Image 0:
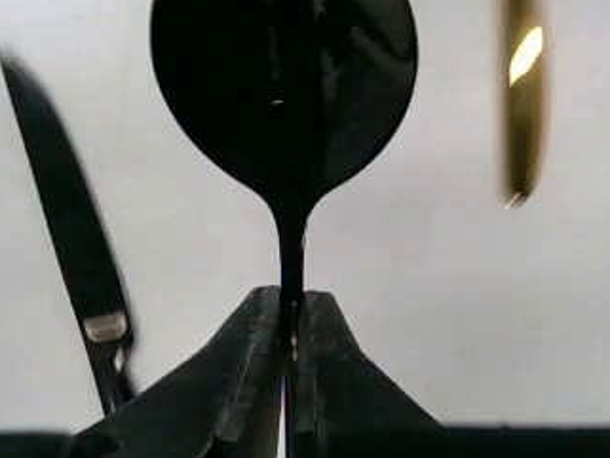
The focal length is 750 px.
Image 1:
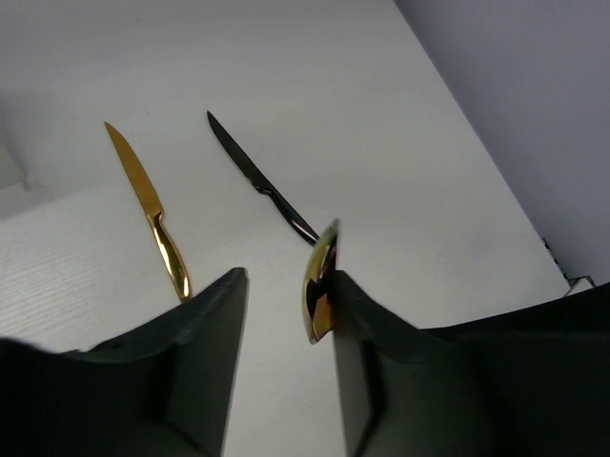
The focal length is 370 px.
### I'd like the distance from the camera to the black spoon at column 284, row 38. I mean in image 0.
about 108 millimeters

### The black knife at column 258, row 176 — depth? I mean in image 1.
about 441 millimeters

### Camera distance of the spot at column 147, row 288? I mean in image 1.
about 365 millimeters

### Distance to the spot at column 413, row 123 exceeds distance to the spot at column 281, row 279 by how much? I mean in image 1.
about 154 millimeters

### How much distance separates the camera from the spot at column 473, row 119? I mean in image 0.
about 296 millimeters

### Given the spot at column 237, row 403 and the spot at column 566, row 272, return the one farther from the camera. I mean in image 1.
the spot at column 566, row 272

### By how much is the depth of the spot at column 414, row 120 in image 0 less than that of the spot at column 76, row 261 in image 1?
53 millimeters

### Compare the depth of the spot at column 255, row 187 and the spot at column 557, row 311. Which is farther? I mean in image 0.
the spot at column 557, row 311

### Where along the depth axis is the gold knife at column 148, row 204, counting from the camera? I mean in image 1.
about 386 millimeters

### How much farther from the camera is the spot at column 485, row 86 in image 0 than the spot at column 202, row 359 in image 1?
210 millimeters

